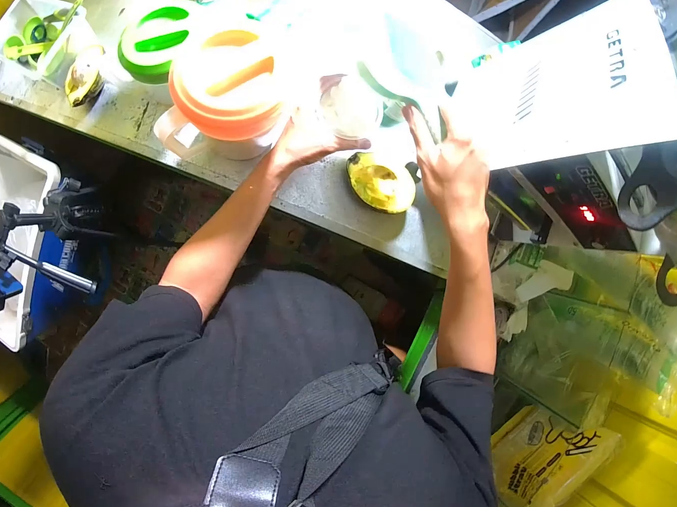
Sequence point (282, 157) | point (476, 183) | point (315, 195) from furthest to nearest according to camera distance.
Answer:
point (315, 195), point (282, 157), point (476, 183)

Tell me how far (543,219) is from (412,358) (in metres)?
0.397

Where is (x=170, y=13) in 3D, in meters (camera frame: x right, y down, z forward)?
(-0.222, -0.326, 0.281)

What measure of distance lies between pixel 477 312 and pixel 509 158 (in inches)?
7.20

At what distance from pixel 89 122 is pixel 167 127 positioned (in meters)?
0.298

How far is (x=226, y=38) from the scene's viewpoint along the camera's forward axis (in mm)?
246

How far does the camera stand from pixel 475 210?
307mm

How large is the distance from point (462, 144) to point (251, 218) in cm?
27.1

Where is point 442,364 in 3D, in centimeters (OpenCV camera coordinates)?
(14.3, 15.1, 38.8)

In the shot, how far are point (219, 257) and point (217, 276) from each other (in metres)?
0.027

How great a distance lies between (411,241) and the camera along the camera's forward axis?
0.565 m

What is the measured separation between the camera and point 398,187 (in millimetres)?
505

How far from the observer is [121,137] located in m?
0.408

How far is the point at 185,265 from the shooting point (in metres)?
0.368

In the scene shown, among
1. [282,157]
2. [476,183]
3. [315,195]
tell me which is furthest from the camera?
[315,195]

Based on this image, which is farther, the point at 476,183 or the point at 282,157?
the point at 282,157

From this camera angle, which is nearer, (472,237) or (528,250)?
(472,237)

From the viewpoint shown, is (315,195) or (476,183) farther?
(315,195)

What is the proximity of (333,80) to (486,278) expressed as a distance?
31.8 centimetres

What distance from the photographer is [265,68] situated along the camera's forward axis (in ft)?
0.872

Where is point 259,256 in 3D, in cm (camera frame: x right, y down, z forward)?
(-36.2, 1.4, 140.5)

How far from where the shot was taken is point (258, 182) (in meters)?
0.382

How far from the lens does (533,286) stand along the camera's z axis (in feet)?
1.555
